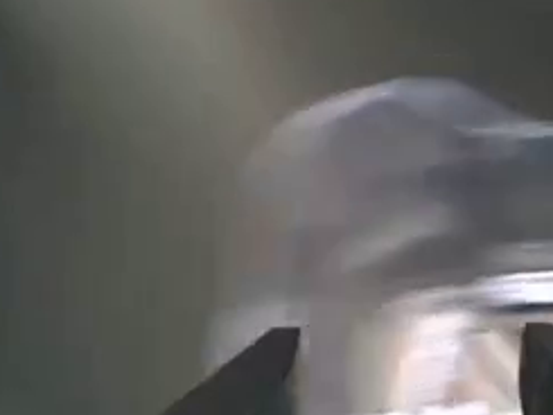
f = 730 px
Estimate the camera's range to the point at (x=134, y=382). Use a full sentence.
The depth of the point at (x=134, y=382) is 0.258 metres.
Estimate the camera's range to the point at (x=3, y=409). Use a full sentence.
The depth of the point at (x=3, y=409) is 0.265 metres.
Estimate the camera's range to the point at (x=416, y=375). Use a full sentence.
The depth of the point at (x=416, y=375) is 0.236 metres.
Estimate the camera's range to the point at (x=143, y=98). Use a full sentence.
The depth of the point at (x=143, y=98) is 0.314 metres.
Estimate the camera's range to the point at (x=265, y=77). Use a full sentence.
The depth of the point at (x=265, y=77) is 0.305 metres.
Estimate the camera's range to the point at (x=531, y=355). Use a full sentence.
The depth of the point at (x=531, y=355) is 0.097 metres.
